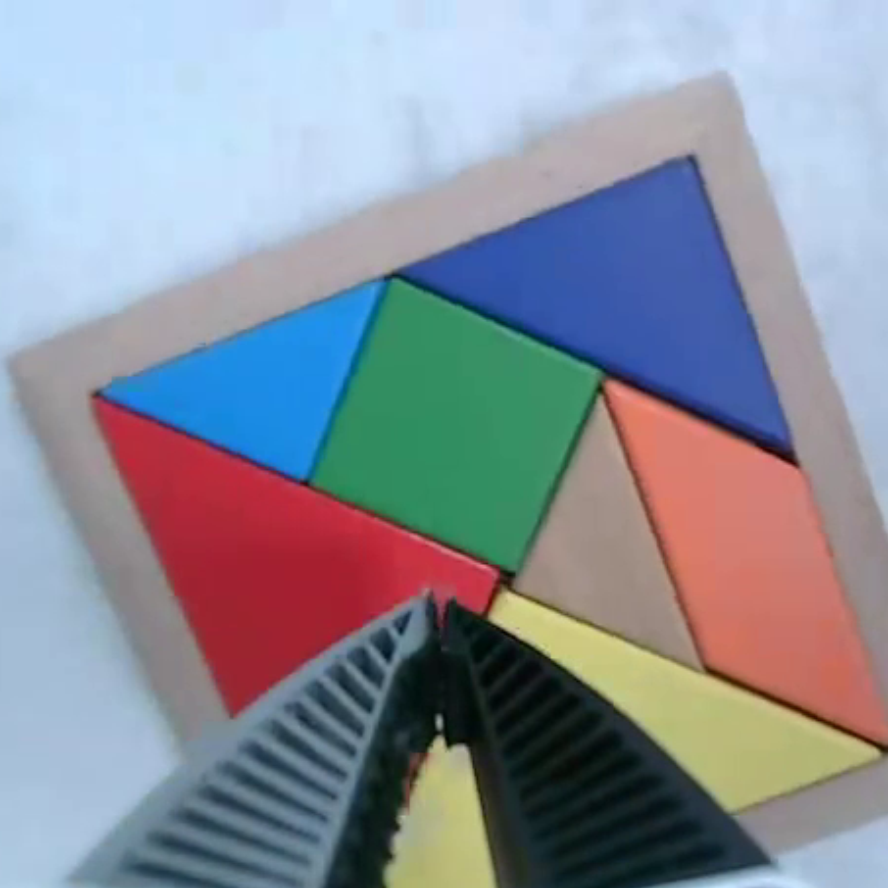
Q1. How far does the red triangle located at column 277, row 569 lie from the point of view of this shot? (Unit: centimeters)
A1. About 13.8 cm.

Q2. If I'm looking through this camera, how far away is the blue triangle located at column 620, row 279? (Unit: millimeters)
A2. About 134 mm.

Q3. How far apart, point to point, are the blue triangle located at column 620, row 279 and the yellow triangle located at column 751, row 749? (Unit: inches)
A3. About 3.1 in.

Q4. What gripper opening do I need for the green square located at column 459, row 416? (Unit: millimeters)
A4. About 35 mm.

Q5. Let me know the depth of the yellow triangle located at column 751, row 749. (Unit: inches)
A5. About 5.7 in.

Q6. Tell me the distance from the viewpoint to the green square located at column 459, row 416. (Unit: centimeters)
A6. About 13.5 cm.

